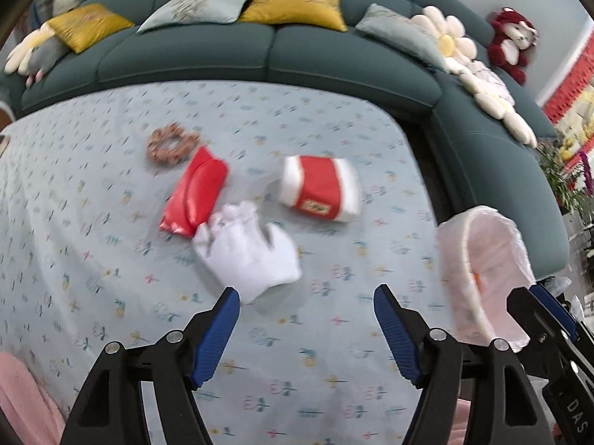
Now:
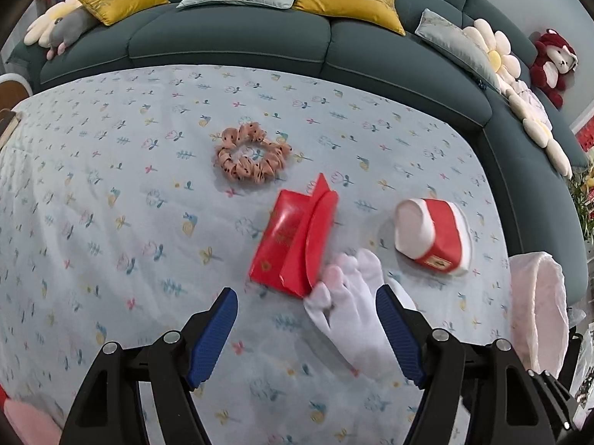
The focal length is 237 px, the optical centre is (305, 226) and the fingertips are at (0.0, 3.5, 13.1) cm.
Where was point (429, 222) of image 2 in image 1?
[296, 170]
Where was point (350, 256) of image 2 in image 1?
[229, 206]
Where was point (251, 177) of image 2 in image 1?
[167, 160]
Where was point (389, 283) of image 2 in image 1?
[266, 226]
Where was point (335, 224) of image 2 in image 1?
[225, 187]
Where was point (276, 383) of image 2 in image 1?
[173, 306]
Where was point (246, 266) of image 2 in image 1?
[159, 220]
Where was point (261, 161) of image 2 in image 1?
[174, 148]
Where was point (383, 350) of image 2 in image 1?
[243, 271]
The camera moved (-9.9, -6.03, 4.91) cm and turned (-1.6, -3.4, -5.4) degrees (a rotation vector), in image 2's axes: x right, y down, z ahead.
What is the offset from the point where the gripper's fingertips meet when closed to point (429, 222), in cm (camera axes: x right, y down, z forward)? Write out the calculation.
Same point in image 1: (296, 170)
Lens distortion: too large to triangulate
Depth ≈ 18.8 cm
Right of the camera ≈ 11.0 cm
Down from the camera ≈ -0.3 cm
From the fingertips = (right, down, depth) - fingertips = (11.0, -0.3, 18.8) - (0.0, 3.5, 13.1) = (11.0, -3.8, 5.7) cm
If I closed now, would that point be between the fingertips? no
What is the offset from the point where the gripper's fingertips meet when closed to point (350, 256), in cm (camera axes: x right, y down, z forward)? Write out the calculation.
Same point in image 1: (229, 206)
Lens distortion: small
Without the rotation = (229, 206) rotated by (1.6, 3.4, 5.4) degrees = (246, 193)
Shift in x = 246 - 350 = -104 px
Pixels from centre = 246 - 305 = -59 px
Depth = (focal length * move right - pixels from centre * move ahead) / shift = (237 * (-9.9) - (-59) * 4.91) / (-104) = (-2346.3 - (-289.69)) / (-104) = -2056.61 / (-104) = 19.8 cm
Right of the camera = (x - centre x) * depth / focal length = (350 - 305) * 19.8 / 237 = 3.8 cm
Down from the camera = (y - centre y) * depth / focal length = (256 - 226) * 19.8 / 237 = 2.5 cm
From the fingertips = (right, down, depth) - fingertips = (3.8, 2.5, 19.8) - (0.0, 3.5, 13.1) = (3.8, -1.0, 6.7) cm
If I closed now, would that point be between the fingertips? no
